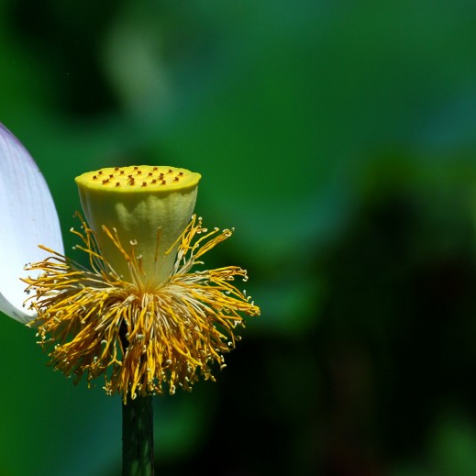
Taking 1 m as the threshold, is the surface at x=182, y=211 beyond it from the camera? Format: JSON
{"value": false}
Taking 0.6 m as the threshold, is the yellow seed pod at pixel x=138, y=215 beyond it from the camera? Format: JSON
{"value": false}
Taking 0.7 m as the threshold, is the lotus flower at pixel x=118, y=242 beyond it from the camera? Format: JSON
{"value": false}
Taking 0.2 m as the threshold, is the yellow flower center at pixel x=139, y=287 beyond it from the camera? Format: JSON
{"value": true}
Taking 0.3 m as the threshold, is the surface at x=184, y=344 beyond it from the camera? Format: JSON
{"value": true}
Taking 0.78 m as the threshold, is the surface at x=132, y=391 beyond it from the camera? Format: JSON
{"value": false}
